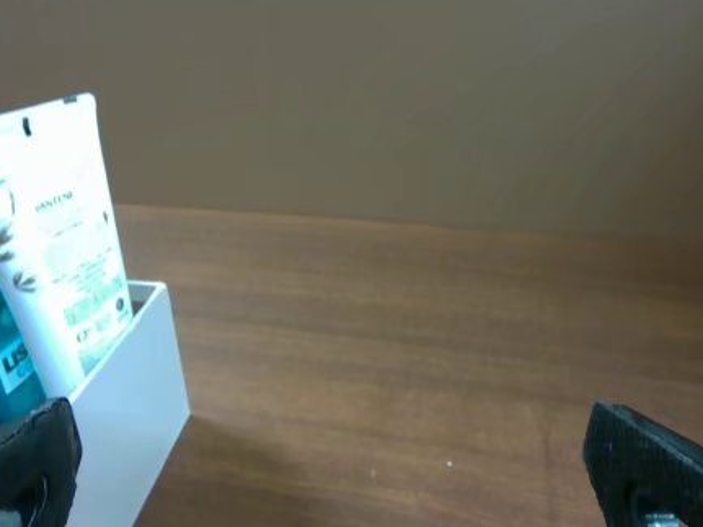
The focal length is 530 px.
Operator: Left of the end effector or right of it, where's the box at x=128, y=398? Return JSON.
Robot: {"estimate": "left"}
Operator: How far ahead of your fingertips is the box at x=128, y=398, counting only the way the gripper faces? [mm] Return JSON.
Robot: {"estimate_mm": 136}
